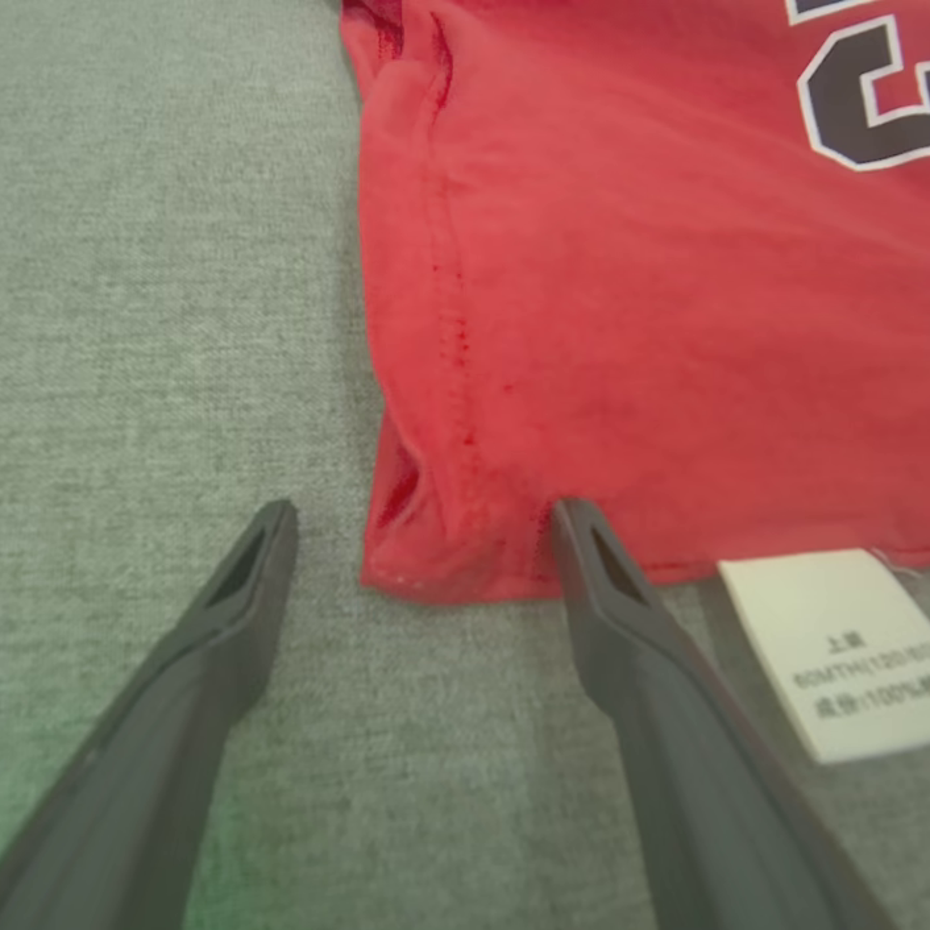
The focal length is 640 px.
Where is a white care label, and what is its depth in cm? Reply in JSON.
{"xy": [846, 651], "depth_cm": 9.3}
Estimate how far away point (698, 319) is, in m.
0.13
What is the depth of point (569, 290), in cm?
12.2
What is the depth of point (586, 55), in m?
0.19
